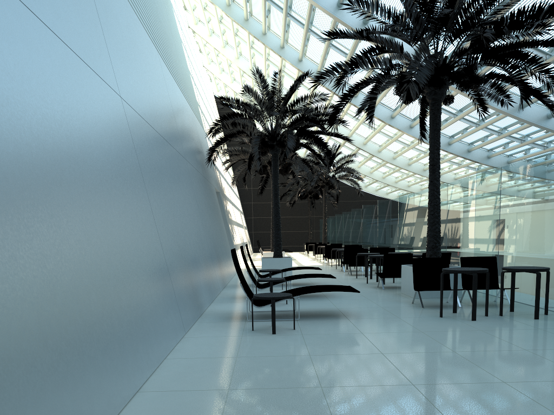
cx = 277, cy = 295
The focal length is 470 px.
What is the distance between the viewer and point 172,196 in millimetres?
8261

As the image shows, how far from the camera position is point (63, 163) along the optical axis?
3.74 metres

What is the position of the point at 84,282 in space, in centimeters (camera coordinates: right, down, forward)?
(-147, -10, 358)

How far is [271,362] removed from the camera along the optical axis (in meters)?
5.05

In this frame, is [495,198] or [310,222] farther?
[310,222]

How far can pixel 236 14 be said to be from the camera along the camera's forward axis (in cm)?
2044

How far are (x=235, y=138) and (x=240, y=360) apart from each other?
12335 millimetres

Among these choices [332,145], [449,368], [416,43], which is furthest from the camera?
[332,145]

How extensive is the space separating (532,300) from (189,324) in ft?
20.0

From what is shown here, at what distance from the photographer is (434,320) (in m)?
7.28

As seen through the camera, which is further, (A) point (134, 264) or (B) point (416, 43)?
(B) point (416, 43)

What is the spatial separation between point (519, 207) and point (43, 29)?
8.19 metres

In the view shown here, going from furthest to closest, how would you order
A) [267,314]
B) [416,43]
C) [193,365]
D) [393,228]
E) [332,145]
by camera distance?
[332,145] > [393,228] > [416,43] > [267,314] > [193,365]

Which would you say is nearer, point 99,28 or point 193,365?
point 193,365

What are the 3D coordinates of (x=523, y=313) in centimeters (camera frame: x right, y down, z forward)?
(409, 30, 780)

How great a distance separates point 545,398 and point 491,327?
302 centimetres

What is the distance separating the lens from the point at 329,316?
7.81 metres

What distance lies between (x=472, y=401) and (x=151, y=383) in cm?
280

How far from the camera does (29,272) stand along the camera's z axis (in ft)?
9.26

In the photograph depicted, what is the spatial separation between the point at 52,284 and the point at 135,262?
1.99 meters

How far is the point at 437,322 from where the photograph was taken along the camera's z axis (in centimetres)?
710

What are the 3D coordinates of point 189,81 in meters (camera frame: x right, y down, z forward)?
(-3.31, -8.11, 17.86)

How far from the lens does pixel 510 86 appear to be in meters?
14.2
